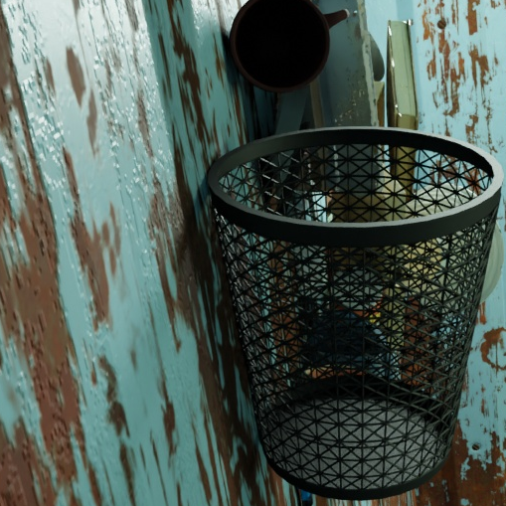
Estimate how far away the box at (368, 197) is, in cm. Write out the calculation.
Opposite edges: (386, 77), (371, 324)
Physical size: about 31.3 cm
Size in the image = sqrt((386 - 371)^2 + (324 - 77)^2) = 247 px
Focal length: about 910 px
Distance from the camera = focal length * physical size / size in the image = 910 * 31.3 / 247 = 115.3 cm
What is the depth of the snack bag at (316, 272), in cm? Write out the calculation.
Opposite edges: (313, 245), (313, 298)
Physical size: about 6.4 cm
Size in the image = 298 - 245 = 53 px
Distance from the camera = focal length * physical size / size in the image = 910 * 6.4 / 53 = 109.9 cm
